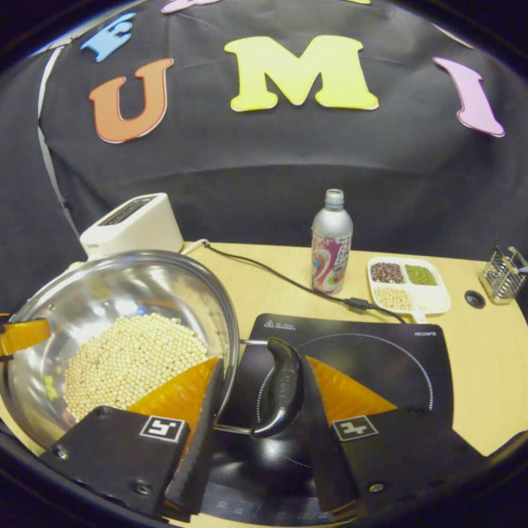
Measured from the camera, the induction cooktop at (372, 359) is 23 cm away.
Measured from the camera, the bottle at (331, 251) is 35 cm away.
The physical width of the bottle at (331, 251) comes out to 6 cm.
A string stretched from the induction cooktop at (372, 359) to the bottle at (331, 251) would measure 19 cm.
